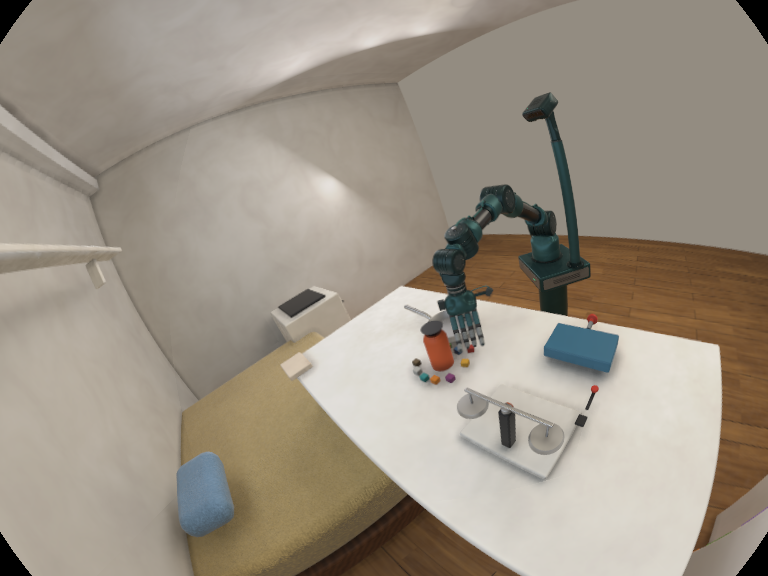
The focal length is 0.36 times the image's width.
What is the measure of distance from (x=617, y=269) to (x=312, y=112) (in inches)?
144.36

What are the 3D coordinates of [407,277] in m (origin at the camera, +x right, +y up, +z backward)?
(0.313, 0.140, -3.647)

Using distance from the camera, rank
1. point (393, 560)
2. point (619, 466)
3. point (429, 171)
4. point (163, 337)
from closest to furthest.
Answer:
point (619, 466), point (393, 560), point (163, 337), point (429, 171)

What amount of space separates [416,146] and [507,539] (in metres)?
4.01

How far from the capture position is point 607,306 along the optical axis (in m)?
1.75

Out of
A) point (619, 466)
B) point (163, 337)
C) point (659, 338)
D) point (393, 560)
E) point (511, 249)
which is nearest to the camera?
point (619, 466)

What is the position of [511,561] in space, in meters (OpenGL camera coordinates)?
(0.241, -0.516, -0.290)

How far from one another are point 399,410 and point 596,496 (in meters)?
0.61

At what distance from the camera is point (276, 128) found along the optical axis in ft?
7.80

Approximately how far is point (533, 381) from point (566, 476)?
1.035 feet

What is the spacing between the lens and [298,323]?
2132 mm

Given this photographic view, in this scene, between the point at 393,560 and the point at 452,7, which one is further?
the point at 452,7

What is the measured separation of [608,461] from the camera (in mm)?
371

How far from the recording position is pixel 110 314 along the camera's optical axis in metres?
1.26

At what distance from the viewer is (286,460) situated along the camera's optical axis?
105.3 cm

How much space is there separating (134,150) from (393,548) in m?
3.47

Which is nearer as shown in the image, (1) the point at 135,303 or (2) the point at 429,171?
(1) the point at 135,303

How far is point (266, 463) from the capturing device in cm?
105.6

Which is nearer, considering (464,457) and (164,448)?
(464,457)

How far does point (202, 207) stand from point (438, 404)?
8.334 ft

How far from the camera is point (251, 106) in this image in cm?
216.8

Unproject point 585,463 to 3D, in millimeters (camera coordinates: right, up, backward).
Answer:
(445, -388, -401)

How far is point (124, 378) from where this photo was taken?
108.7 cm
